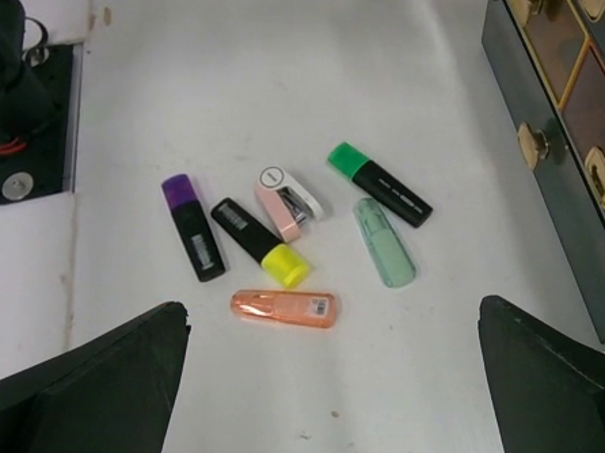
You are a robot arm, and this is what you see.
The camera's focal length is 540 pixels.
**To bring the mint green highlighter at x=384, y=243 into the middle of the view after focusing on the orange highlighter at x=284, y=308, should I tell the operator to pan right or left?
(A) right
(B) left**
A

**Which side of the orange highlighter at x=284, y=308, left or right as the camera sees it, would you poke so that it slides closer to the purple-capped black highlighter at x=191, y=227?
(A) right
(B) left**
A

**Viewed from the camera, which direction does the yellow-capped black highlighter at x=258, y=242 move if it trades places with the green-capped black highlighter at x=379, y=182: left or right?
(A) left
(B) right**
B

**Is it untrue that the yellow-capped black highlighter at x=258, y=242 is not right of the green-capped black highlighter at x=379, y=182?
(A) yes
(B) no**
B

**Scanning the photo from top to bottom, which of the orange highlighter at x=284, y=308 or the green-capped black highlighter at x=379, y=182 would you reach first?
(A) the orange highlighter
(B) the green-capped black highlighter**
B

